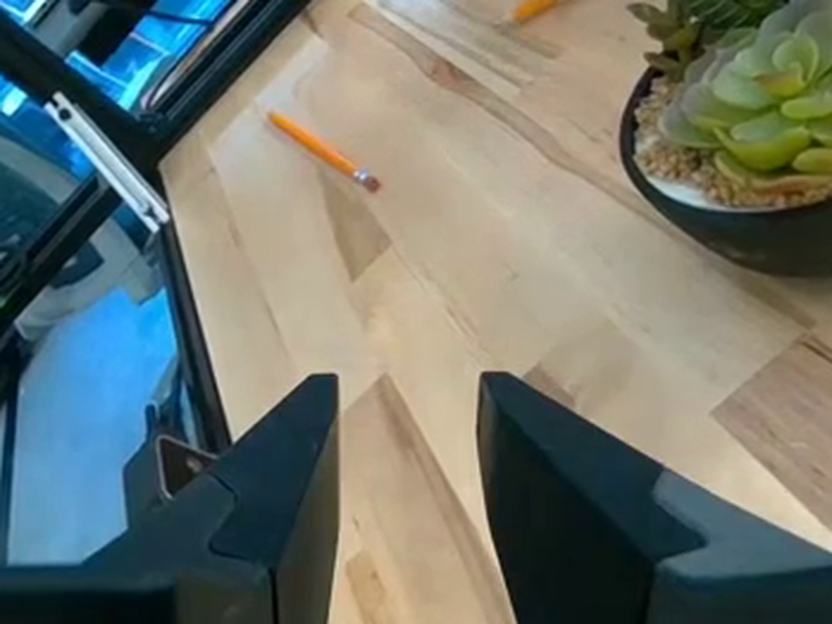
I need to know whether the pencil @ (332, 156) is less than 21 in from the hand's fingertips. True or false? True.
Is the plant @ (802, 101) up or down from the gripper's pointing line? Up.
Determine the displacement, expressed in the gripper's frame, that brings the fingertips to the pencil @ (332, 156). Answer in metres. Left by 0.018 m, down by 0.048 m and forward by 0.397 m.
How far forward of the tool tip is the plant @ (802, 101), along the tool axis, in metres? 0.102 m.
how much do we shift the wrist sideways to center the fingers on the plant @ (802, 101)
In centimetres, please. Right by 10.5 cm.
